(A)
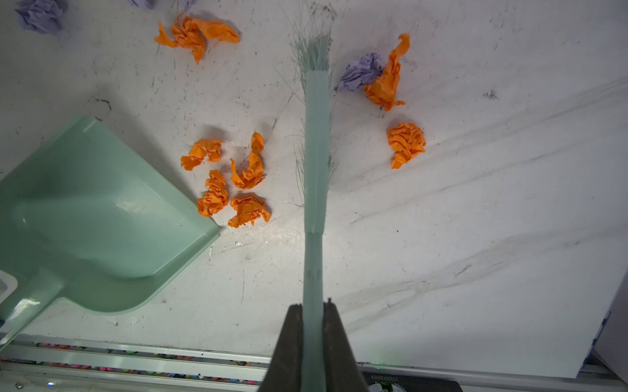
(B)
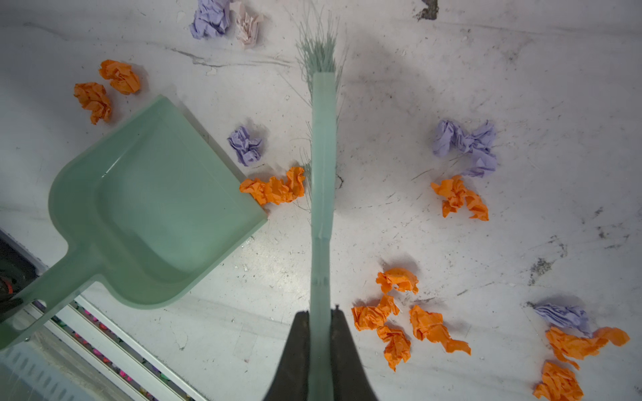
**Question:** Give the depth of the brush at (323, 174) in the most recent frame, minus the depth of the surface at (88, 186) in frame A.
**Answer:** -11.9 cm

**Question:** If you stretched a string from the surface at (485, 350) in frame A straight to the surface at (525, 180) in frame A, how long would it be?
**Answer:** 19.8 cm

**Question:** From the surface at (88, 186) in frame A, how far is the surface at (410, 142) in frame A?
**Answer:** 30.5 cm

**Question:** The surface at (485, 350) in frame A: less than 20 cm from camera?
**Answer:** No

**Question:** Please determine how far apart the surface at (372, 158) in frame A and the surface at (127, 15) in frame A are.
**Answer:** 24.6 cm

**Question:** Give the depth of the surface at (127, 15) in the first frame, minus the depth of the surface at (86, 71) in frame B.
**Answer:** -3.5 cm

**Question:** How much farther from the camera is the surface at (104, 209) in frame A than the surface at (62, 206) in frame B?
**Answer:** 3.2 cm

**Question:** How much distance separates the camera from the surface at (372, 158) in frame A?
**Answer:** 21.4 cm

